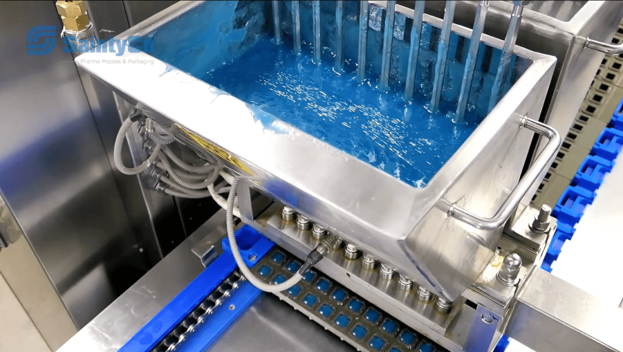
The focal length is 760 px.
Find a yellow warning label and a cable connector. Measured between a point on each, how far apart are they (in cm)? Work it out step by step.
Yellow warning label: pixel (215, 150), depth ≈ 103.4 cm
Cable connector: pixel (320, 252), depth ≈ 124.0 cm
Offset in the image plane ≈ 21.5 cm
Depth offset = 124.0 − 103.4 = 20.6 cm
Total distance = √(offset in the image plane² + depth offset²) = √(21.5² + 20.6²) = 29.8 cm
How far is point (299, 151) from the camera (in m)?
0.981
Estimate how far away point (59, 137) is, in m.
1.365
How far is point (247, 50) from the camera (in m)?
1.377
